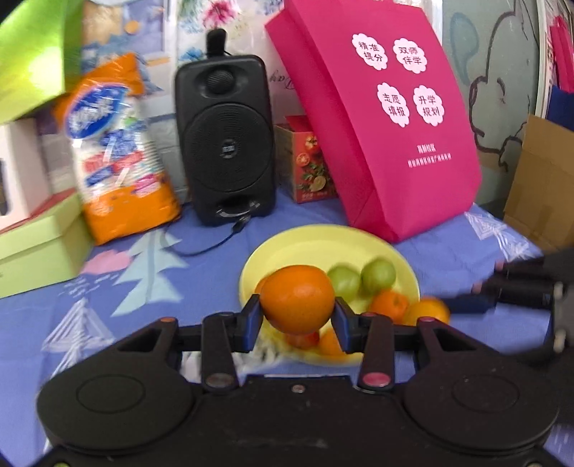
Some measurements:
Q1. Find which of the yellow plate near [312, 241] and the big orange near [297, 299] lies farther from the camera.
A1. The yellow plate, I'd say.

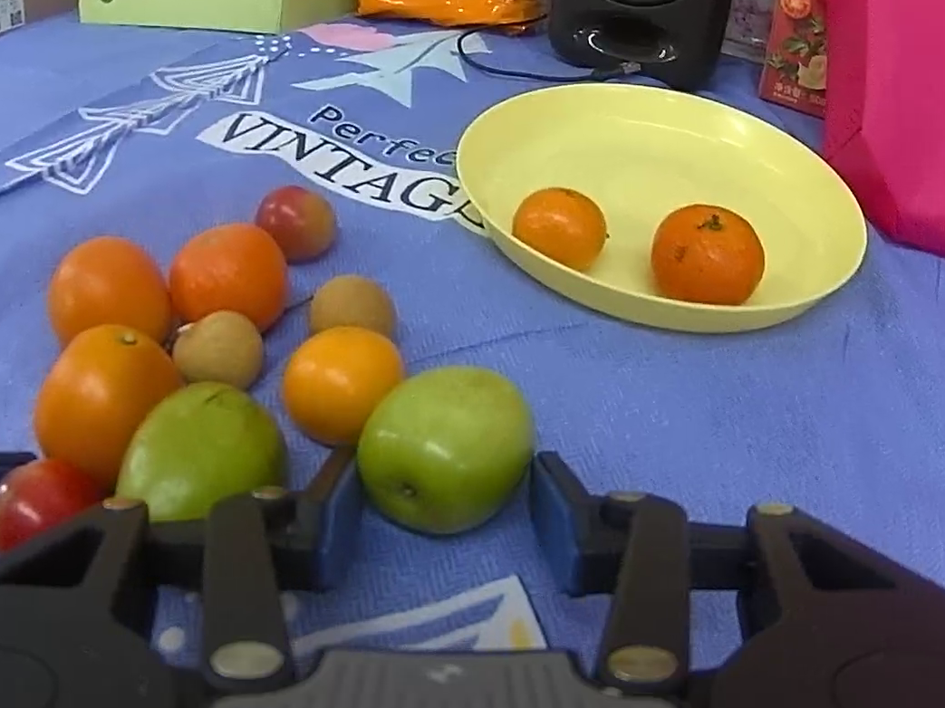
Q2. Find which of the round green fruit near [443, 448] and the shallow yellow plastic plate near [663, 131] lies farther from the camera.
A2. The shallow yellow plastic plate, I'd say.

